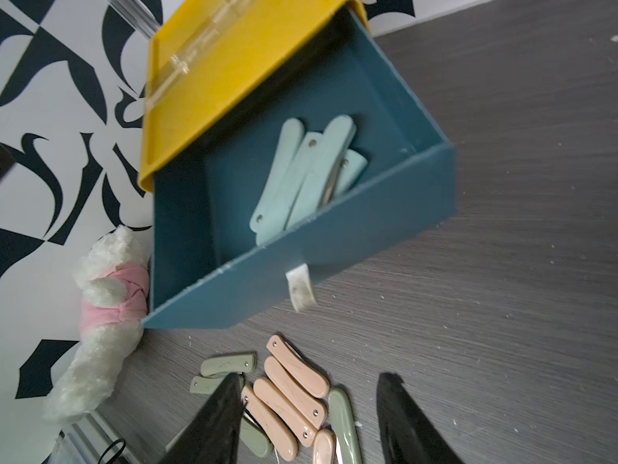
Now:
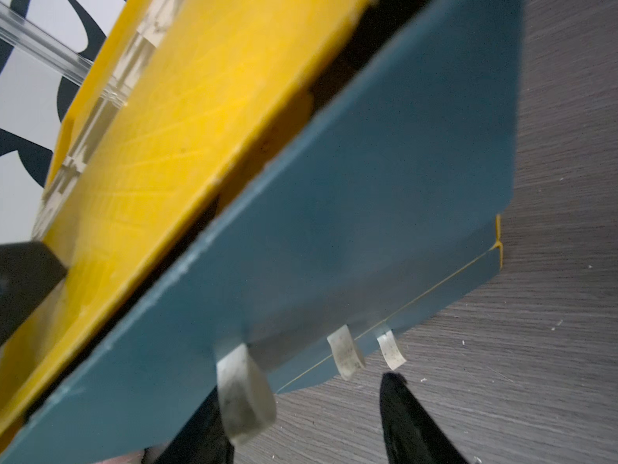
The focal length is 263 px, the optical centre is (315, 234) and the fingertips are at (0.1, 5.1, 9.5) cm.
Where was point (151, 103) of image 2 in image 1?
[243, 32]
